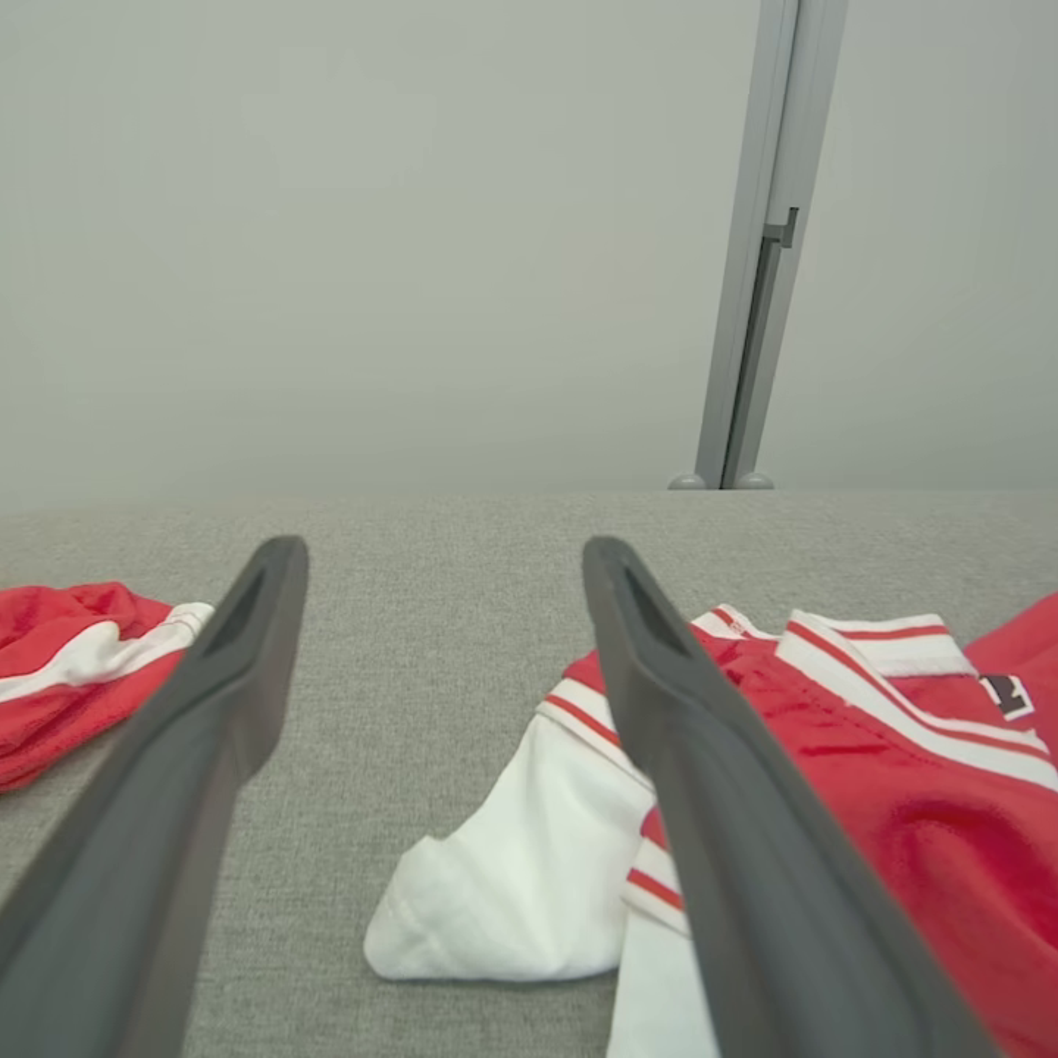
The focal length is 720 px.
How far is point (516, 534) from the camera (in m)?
0.403
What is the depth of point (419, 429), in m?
0.738
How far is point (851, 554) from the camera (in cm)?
36.8
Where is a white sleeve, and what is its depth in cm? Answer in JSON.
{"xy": [503, 901], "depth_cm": 19.4}
